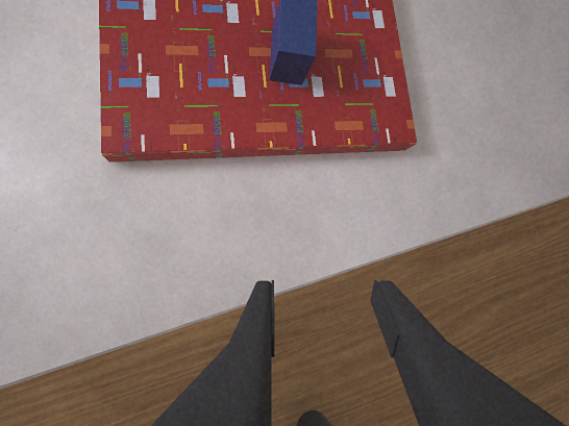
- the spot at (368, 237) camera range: 9.5 in
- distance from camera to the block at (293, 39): 7.7 in
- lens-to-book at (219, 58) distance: 8.6 in
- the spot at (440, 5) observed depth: 11.4 in
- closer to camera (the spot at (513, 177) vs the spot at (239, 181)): The spot at (239, 181)
